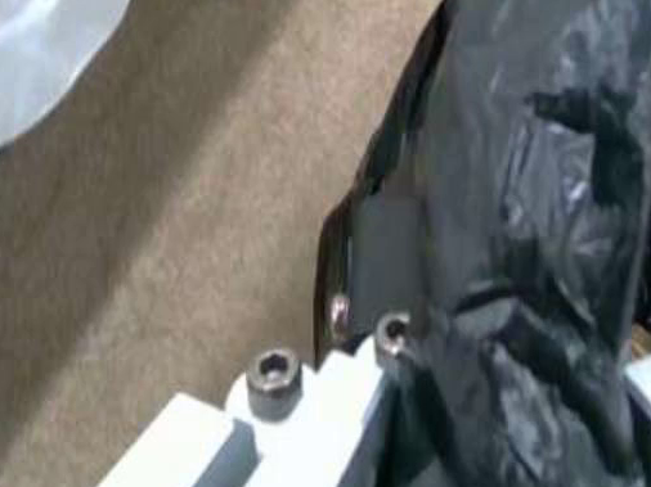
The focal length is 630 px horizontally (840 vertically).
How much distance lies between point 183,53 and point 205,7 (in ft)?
0.148

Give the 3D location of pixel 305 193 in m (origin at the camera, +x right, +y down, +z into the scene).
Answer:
(-0.017, -0.036, 0.579)

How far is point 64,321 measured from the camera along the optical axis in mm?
506

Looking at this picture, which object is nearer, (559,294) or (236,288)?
(559,294)

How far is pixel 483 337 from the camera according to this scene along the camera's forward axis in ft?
0.232

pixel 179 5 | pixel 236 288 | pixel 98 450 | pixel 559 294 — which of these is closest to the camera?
pixel 559 294

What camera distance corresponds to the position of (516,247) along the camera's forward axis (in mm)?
70

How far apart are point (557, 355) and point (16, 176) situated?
0.535 metres

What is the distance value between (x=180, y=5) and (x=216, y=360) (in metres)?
0.258

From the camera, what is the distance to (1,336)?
0.494m

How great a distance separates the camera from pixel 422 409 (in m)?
0.079

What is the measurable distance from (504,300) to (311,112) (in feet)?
1.780

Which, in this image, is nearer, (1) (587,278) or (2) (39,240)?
(1) (587,278)

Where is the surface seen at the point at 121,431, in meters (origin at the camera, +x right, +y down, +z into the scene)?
(-0.151, 0.104, 0.494)

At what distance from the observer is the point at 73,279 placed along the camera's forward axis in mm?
515

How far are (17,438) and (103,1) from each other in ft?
1.144

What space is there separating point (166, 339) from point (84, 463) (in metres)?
0.087

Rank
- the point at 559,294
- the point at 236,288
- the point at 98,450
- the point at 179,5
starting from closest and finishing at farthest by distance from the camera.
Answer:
1. the point at 559,294
2. the point at 98,450
3. the point at 236,288
4. the point at 179,5

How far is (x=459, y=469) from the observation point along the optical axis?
0.235 ft

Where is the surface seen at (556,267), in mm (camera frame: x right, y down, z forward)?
(26, 2, 70)

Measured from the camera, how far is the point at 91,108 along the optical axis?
55.5 cm

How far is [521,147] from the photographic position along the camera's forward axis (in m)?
0.073

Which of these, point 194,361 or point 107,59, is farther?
point 107,59
